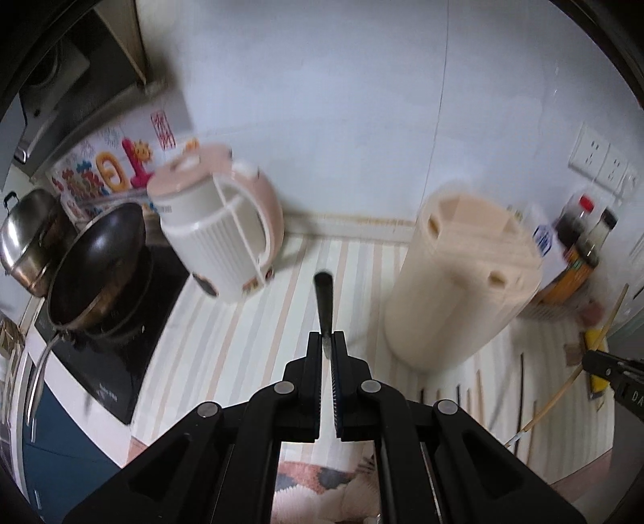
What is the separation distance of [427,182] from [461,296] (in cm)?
25.3

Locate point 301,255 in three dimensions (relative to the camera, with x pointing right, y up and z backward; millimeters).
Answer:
(-46, 40, -472)

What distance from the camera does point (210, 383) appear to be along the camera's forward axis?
336 mm

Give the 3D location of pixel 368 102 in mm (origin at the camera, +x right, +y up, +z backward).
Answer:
(60, 240, -274)

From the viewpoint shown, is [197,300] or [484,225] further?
[197,300]

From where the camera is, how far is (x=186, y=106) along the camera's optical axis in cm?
29.3

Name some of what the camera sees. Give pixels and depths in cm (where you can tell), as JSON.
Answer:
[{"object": "tall cream utensil holder", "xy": [463, 278], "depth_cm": 18.1}, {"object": "black wok", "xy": [96, 262]}, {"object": "black chopstick", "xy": [323, 300]}]

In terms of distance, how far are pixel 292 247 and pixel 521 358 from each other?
1.619ft

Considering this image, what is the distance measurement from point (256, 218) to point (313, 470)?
363mm

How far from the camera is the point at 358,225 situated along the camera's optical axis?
0.458m

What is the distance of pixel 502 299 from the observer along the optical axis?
0.171 meters

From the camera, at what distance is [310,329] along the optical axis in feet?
1.270

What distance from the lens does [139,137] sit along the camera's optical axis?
13.32 inches

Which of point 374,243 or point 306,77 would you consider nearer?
point 306,77

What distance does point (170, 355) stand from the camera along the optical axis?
1.187ft

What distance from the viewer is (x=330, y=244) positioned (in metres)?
0.486

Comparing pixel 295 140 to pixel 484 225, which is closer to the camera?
pixel 484 225

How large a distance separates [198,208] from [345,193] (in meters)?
0.251
